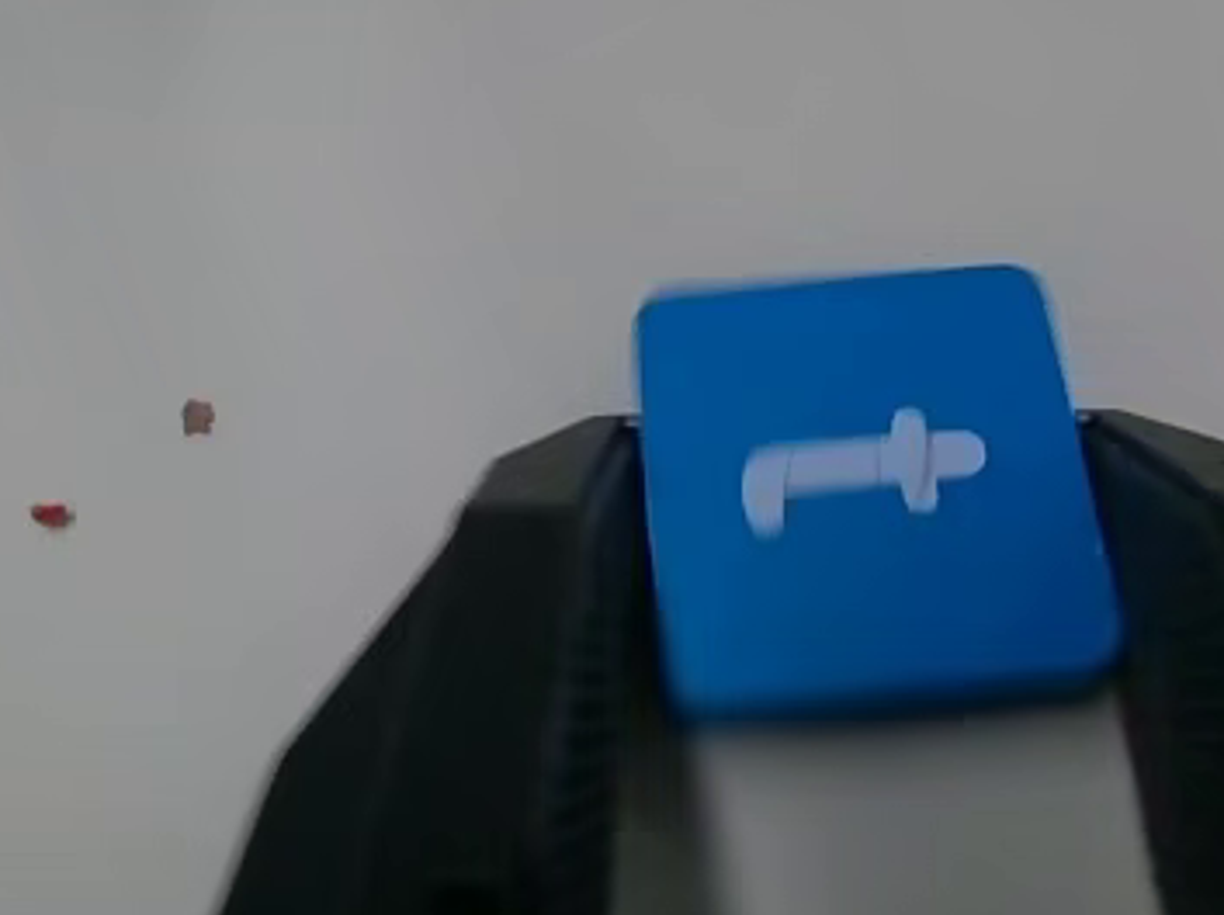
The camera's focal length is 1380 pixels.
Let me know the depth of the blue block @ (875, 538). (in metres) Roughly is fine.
About 0.09 m
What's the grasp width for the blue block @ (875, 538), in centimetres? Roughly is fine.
About 3 cm
